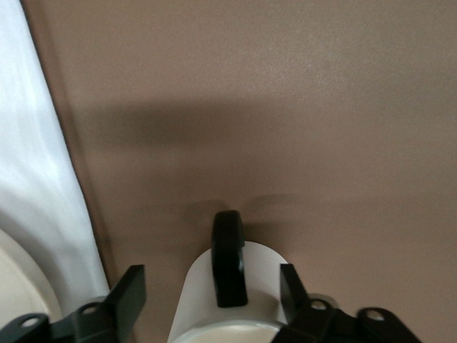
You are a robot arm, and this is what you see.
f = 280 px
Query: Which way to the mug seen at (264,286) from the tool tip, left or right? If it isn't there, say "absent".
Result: Right.
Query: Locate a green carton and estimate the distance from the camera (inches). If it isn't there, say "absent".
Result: absent
